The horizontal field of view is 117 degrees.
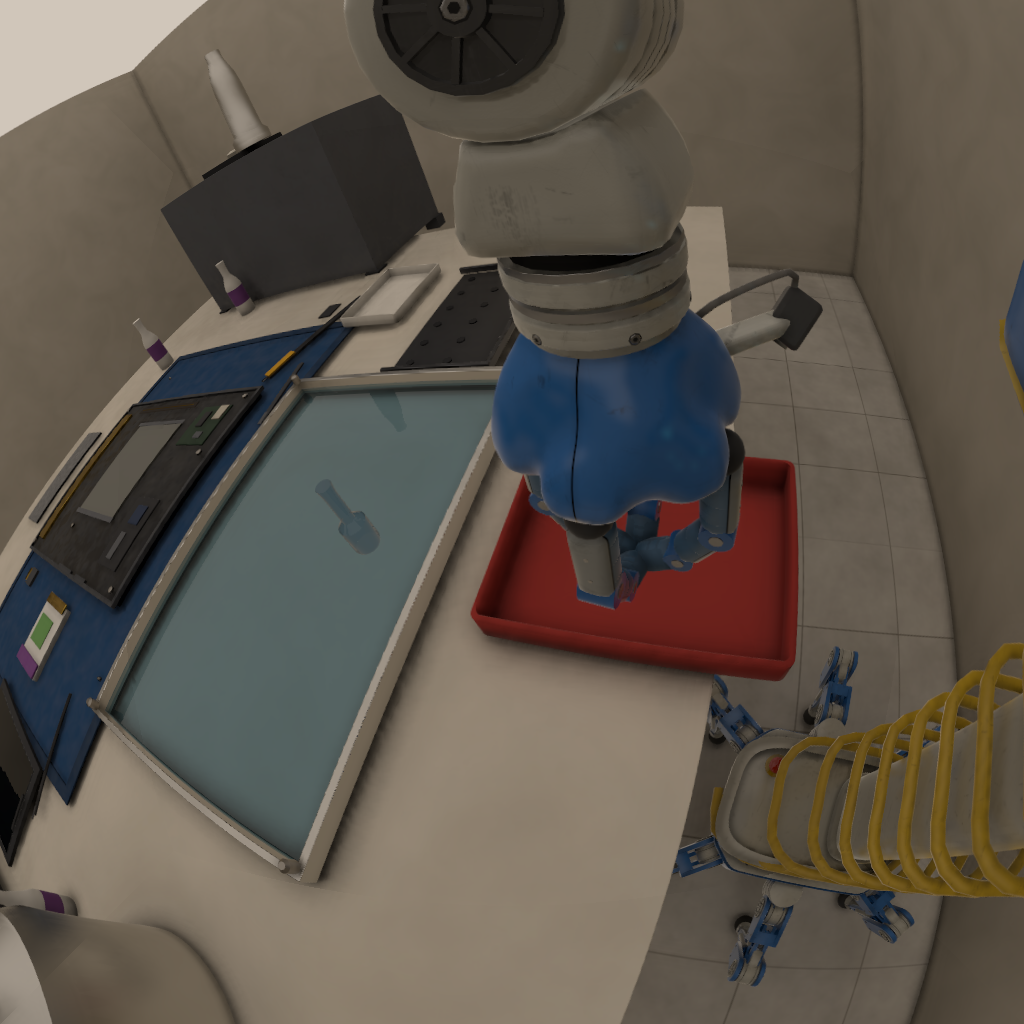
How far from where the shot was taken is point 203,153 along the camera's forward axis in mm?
2504

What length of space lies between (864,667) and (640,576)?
125.6 cm

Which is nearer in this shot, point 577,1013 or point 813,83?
point 577,1013

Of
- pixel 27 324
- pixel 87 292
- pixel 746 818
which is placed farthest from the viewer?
pixel 87 292

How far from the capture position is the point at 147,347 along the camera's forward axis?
1531 mm

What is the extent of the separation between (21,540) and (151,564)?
44.77 inches

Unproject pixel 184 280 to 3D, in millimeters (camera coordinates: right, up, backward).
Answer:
(-2494, 1763, -2967)

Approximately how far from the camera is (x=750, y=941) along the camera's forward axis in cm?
60.7

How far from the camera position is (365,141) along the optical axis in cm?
127.7

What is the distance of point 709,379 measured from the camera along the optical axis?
15.8 cm

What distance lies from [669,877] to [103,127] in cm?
452.3

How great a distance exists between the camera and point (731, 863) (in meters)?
0.697

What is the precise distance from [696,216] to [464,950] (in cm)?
165.3

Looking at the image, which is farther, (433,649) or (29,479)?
(29,479)

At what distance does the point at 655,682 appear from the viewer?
1.665ft

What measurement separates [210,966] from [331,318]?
1.459 m

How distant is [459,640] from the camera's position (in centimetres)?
60.2

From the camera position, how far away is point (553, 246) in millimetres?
114

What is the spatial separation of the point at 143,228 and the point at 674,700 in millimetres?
4137

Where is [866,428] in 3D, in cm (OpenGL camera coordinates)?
(131.4, 31.0, -152.0)

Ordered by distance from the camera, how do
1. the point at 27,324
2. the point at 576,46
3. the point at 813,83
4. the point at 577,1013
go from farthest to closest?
the point at 27,324 > the point at 813,83 > the point at 577,1013 > the point at 576,46

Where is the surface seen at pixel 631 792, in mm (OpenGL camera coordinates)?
(120, -283, -441)

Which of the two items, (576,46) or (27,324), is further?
(27,324)
